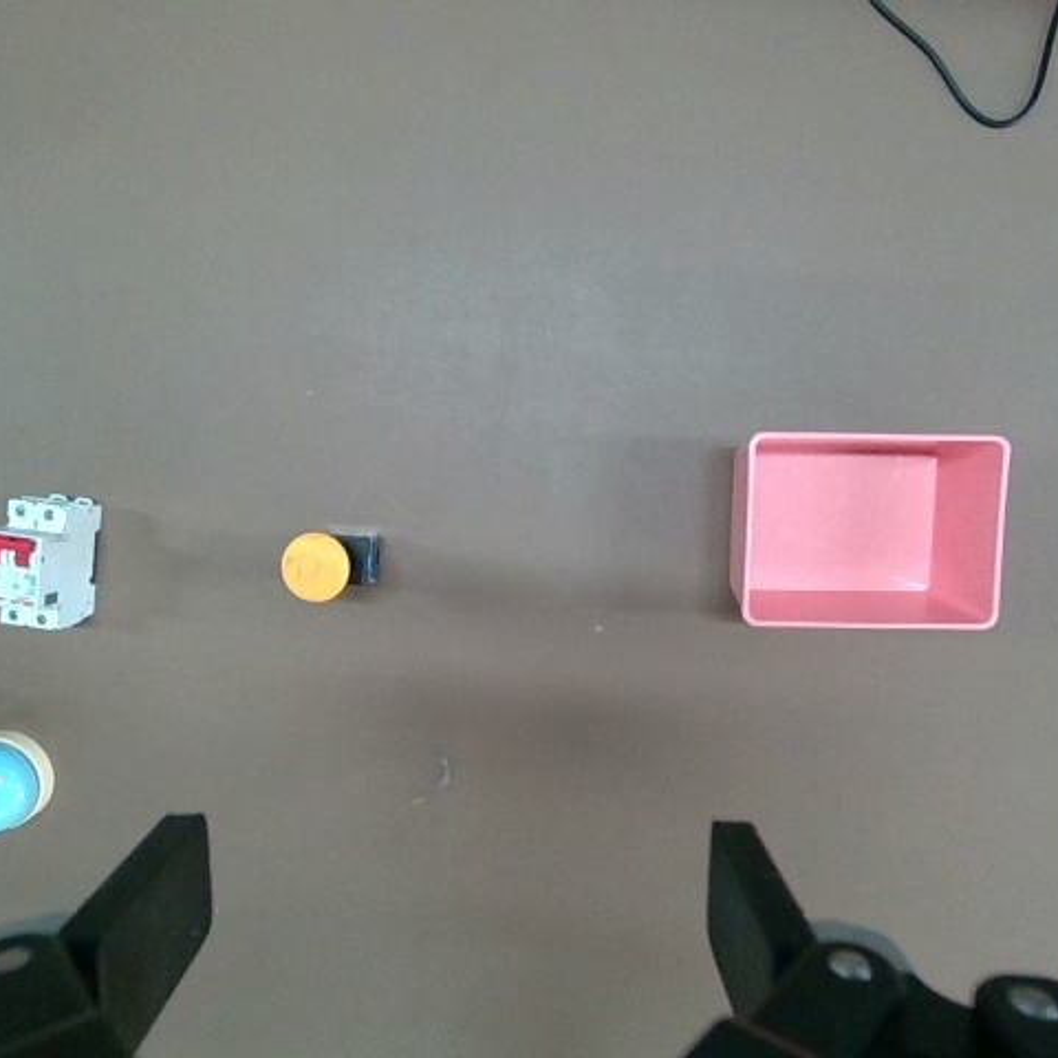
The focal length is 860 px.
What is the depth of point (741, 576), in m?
0.49
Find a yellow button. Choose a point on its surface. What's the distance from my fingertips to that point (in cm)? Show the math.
Where the fingertips would meet: pixel (467, 843), depth ~ 16.4 cm
Yellow button: pixel (314, 563), depth ~ 47.0 cm
Ahead = object depth - fingertip depth = 47.0 - 16.4 = 30.6 cm
Right of the fingertips ~ -10.5 cm
Down from the fingertips ~ -4.3 cm
Total distance = sqrt(ahead**2 + right**2 + down**2) = sqrt(30.6**2 + (-10.5)**2 + (-4.3)**2) = 32.6 cm
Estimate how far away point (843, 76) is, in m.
0.52
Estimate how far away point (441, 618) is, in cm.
55.6
